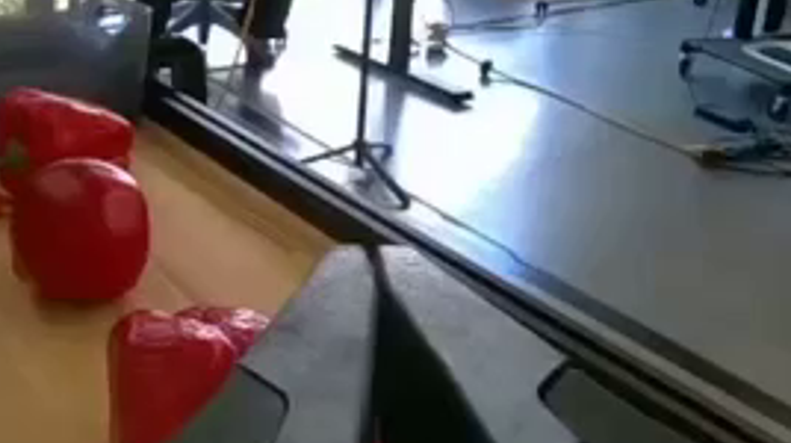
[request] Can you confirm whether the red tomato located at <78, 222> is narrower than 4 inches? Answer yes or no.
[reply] yes
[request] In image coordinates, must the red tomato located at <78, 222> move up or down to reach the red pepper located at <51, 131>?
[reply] up
